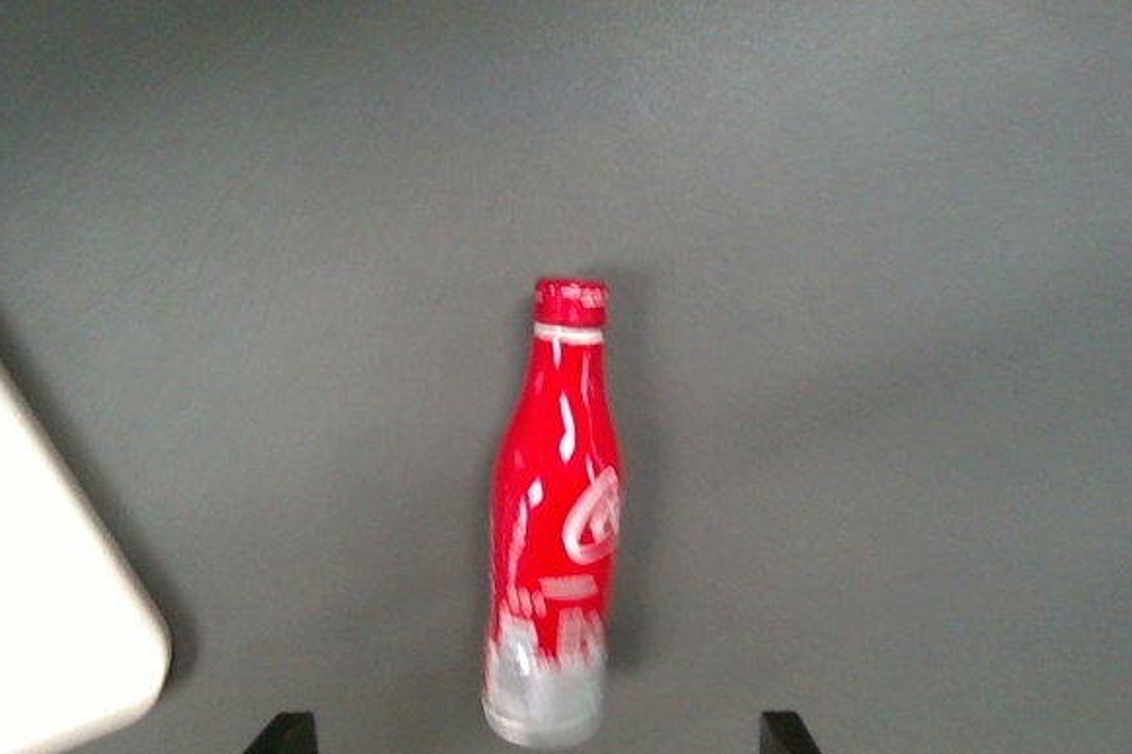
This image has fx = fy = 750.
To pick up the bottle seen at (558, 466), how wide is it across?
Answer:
It's about 49 millimetres across.
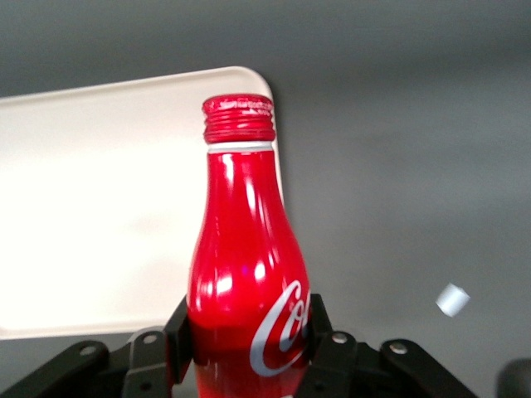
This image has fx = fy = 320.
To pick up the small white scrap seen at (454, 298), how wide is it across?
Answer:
It's about 31 millimetres across.
